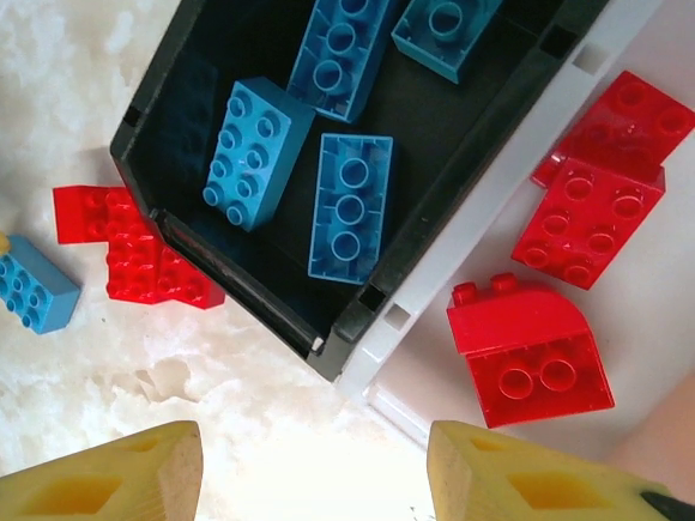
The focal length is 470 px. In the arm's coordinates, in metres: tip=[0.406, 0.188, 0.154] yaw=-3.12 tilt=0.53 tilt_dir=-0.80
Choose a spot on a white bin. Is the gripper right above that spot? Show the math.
White bin: pixel (487, 188)
Where the gripper would land: (386, 362)
Offset right in the picture ≈ 0.029 m
Offset up in the picture ≈ 0.055 m
Picture right, in the arm's axes = (cos(yaw), sin(yaw)) = (cos(-3.12), sin(-3.12)) = (-1.000, -0.022)
Picture up, in the arm's axes = (-sin(yaw), cos(yaw)) = (0.022, -1.000)
Move = offset right · picture right + offset up · picture up = 0.029 · (-1.000, -0.022) + 0.055 · (0.022, -1.000) = (-0.028, -0.056) m
Target = tip + move = (0.406, 0.188) + (-0.028, -0.056) = (0.378, 0.132) m
Distance to move = √((-0.028)² + (-0.056)²) = 0.063 m
Lined up (within 0.02 m)? 0.063 ≥ 0.02, so no
